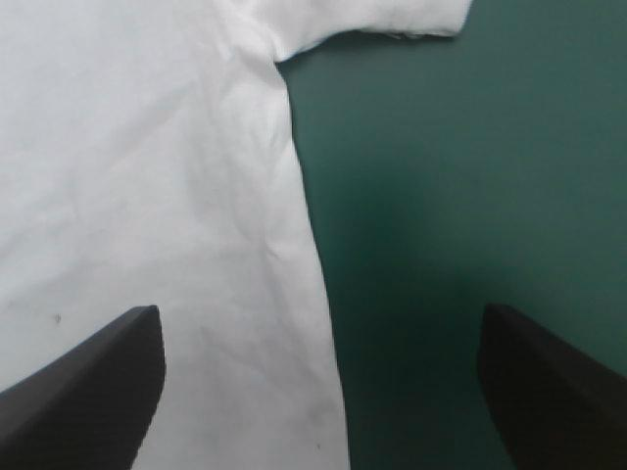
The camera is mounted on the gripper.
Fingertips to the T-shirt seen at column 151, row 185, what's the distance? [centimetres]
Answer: Estimated at 7.4 cm.
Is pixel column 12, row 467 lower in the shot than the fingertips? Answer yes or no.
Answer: Yes.
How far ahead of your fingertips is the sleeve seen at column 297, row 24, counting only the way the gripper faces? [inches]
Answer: It's 2.3 in.
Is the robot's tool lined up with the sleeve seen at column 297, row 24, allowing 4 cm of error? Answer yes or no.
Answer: no
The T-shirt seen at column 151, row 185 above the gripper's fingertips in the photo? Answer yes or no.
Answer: Yes.
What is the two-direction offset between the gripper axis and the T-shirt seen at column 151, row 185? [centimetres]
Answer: Move 5.3 cm left and 2.6 cm up.
